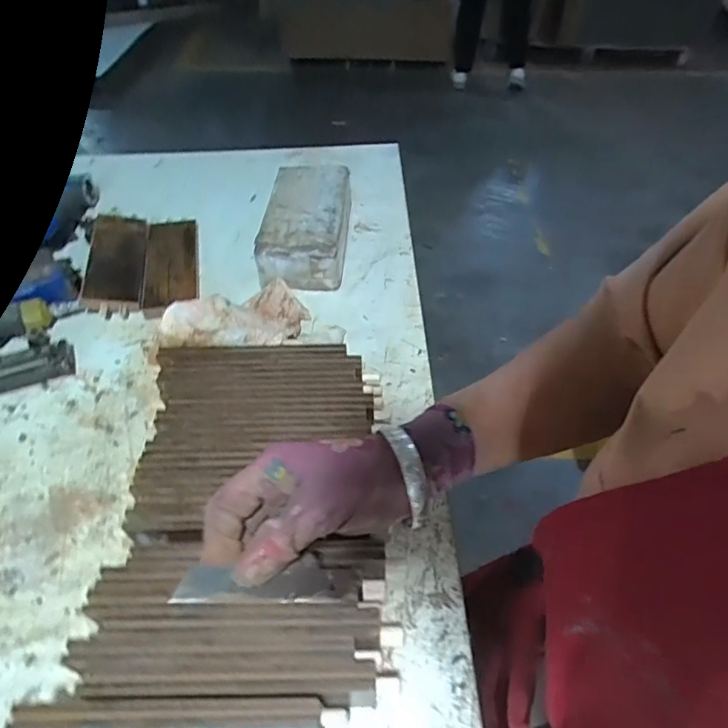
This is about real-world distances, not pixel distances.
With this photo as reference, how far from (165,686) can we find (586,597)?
25.6 cm

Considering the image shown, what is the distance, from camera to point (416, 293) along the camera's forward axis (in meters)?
0.650

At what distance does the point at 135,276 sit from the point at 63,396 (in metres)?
0.186

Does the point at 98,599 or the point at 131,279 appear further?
the point at 131,279

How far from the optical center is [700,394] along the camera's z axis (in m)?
0.204

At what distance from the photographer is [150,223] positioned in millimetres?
756

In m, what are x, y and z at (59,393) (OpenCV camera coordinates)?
(-0.332, 0.032, 0.556)

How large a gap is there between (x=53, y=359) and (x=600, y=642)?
56.9 centimetres

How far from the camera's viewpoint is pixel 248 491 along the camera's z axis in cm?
28.1

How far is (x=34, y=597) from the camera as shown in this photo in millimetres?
410

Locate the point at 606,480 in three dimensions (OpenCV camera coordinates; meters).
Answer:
(0.113, 0.054, 0.237)

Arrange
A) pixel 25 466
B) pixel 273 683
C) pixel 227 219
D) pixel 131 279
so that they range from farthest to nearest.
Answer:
pixel 227 219
pixel 131 279
pixel 25 466
pixel 273 683

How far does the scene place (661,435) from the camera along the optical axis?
219 millimetres

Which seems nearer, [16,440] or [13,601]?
[13,601]

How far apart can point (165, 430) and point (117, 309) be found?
0.863ft

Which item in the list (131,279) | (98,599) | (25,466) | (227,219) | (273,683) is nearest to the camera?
(273,683)

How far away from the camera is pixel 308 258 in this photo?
2.014 ft

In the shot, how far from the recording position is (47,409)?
537 millimetres

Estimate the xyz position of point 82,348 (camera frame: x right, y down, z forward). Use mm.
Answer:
(-332, -18, 600)

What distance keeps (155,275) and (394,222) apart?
0.349 m

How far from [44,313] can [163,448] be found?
304 millimetres

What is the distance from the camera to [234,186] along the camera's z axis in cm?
81.1

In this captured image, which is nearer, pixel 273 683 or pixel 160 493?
pixel 273 683
